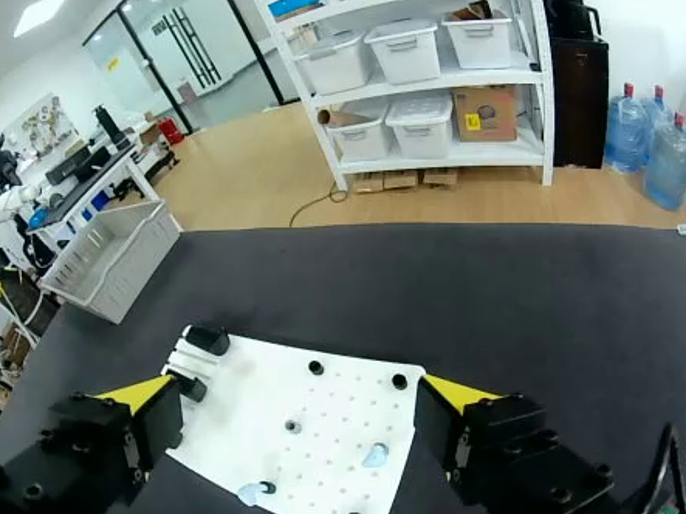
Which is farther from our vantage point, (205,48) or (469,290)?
(205,48)

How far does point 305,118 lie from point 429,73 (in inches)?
74.88

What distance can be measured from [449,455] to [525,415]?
2.7cm

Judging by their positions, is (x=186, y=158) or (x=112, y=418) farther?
(x=186, y=158)

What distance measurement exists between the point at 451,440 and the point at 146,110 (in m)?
5.207

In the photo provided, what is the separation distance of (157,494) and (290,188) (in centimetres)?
197.4

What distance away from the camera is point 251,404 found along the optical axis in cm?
28.4

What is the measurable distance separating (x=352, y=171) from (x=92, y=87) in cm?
445.2

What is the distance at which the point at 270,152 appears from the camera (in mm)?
2576

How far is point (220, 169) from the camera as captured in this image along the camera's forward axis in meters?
2.689

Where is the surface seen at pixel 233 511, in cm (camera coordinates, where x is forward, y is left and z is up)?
(21.3, 9.1, -22.7)

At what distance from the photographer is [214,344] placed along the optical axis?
313mm

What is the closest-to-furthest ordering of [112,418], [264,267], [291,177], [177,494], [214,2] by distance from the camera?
[112,418] < [177,494] < [264,267] < [291,177] < [214,2]

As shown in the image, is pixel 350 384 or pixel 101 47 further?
pixel 101 47

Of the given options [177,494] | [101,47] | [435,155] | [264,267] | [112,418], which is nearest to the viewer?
[112,418]

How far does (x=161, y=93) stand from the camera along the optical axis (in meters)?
3.569

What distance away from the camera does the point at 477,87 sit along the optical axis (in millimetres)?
1284

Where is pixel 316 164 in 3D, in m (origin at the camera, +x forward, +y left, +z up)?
(2.178, 0.172, 0.631)

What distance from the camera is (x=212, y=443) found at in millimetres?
262

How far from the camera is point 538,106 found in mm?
1459

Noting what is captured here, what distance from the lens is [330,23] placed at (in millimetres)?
1494

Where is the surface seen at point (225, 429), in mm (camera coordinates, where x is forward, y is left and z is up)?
(270, 110, -168)

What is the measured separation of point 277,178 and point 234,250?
1.833 meters
